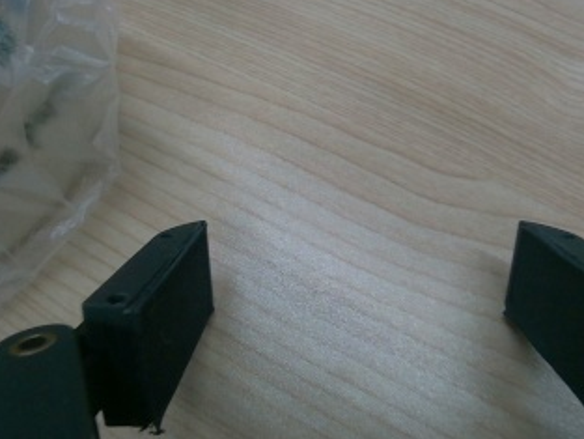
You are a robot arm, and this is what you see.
**distance camera the bag near (x=13, y=135)
Answer in cm.**
Roughly 9.2 cm.

**What's the camera's distance to the spot at pixel (x=512, y=148) (cm)?**
The depth is 12.0 cm.

**Measure the straight-line distance from the bag near (x=13, y=135) to the spot at pixel (x=443, y=322). Answer in cm.**
Roughly 10.9 cm in a straight line.

**Give me the difference in range between the spot at pixel (x=514, y=329) and the spot at pixel (x=564, y=348), the first being farther. Answer in cm.**
2.9 cm more distance.

